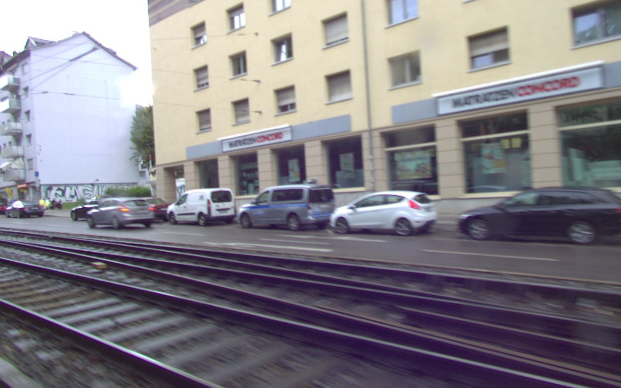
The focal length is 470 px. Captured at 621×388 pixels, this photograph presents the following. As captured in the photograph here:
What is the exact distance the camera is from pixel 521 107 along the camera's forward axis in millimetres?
17706

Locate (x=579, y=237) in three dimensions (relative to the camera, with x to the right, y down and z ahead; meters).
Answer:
(6.91, 1.09, 12.06)

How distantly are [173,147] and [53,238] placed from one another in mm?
17238

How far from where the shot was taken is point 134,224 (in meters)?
21.3

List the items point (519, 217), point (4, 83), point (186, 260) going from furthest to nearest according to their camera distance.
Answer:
point (4, 83)
point (519, 217)
point (186, 260)

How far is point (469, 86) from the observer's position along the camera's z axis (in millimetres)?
18556

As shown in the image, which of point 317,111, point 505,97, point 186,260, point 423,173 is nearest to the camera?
point 186,260

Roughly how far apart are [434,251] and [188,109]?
24.9m

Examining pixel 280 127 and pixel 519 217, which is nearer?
pixel 519 217

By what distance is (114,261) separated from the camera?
32.7ft

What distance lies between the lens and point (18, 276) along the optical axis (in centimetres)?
917

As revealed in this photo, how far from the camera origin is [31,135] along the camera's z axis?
53.7m

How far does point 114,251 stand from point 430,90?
14299mm

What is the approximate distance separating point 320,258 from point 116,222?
53.2 feet

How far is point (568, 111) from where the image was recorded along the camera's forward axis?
55.0ft

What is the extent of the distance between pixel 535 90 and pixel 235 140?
17.3m

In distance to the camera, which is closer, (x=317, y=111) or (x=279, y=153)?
(x=317, y=111)

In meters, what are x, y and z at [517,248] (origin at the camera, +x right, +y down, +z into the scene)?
(4.85, 1.24, 11.01)

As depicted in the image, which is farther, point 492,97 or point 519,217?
point 492,97

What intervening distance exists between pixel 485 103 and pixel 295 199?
8.29 metres

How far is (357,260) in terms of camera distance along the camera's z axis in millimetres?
9348

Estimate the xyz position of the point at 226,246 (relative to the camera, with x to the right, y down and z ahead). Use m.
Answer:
(-2.12, 1.30, 12.06)

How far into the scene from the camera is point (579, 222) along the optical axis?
39.6 feet
